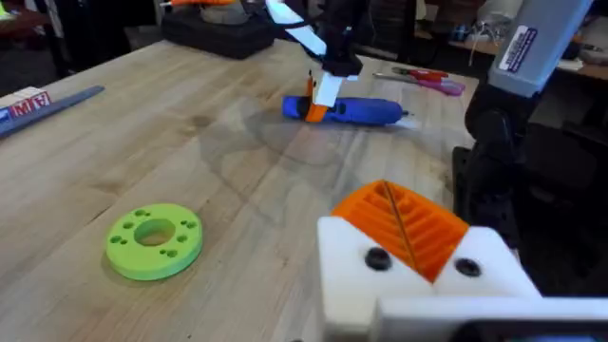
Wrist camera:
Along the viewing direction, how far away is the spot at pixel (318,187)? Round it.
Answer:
~45 cm
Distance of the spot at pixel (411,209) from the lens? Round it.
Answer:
~15 cm
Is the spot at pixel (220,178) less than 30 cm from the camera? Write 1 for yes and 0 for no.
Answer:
0
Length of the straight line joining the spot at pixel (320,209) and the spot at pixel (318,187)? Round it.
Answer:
~4 cm
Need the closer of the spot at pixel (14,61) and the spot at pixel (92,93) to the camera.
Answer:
The spot at pixel (92,93)
